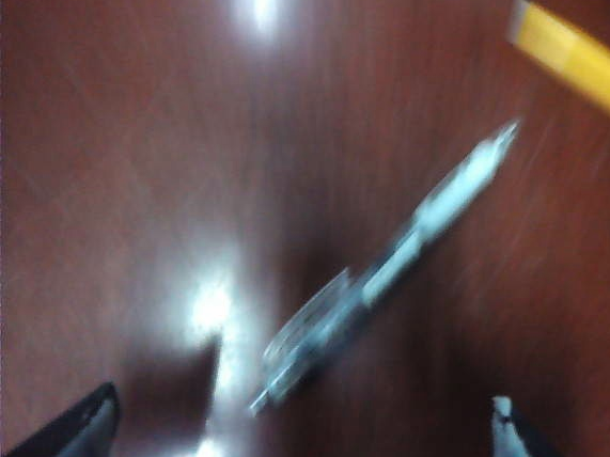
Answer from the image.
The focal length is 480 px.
### To center the yellow pen at (598, 74) on the gripper's axis, what sideways and vertical motion is required?
Needs 110 mm to the right and 32 mm up to point at the yellow pen at (598, 74).

### Determine the axial distance between the fingertips and the yellow pen at (598, 74).
Approximately 141 mm.

